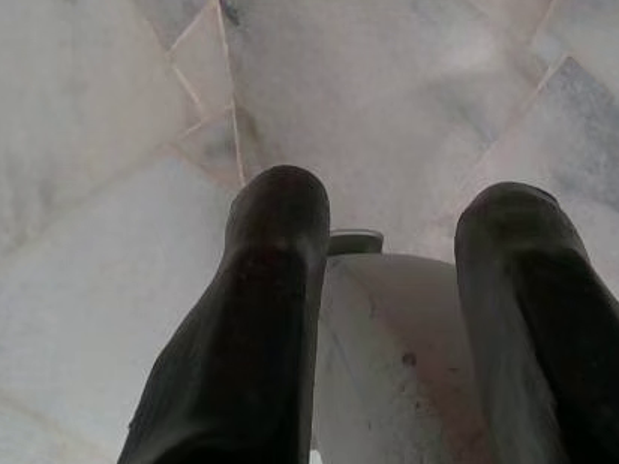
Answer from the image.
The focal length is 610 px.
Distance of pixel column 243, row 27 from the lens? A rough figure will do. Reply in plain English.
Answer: It's 626 millimetres away.
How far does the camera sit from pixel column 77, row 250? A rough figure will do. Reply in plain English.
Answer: It's about 628 millimetres away.
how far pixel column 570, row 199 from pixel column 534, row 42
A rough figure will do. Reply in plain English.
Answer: Just about 181 millimetres.
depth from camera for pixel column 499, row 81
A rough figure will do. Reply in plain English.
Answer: It's 650 millimetres away.
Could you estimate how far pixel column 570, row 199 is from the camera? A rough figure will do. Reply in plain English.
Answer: Maybe 664 millimetres.
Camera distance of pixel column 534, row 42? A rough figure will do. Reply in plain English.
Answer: Roughly 651 millimetres from the viewpoint.
